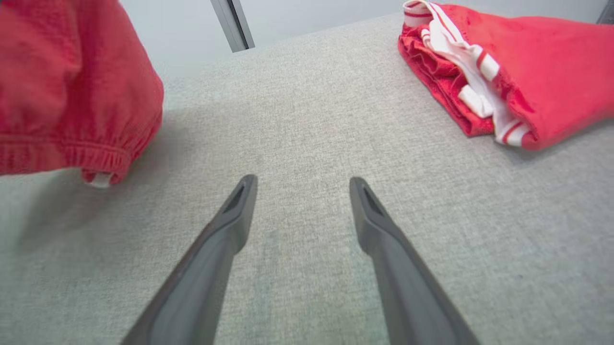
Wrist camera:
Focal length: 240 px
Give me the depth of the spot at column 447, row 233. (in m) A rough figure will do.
0.12 m
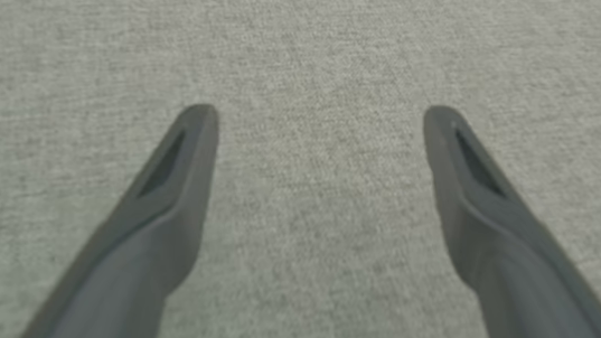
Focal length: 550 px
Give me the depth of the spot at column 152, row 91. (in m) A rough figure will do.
0.14 m
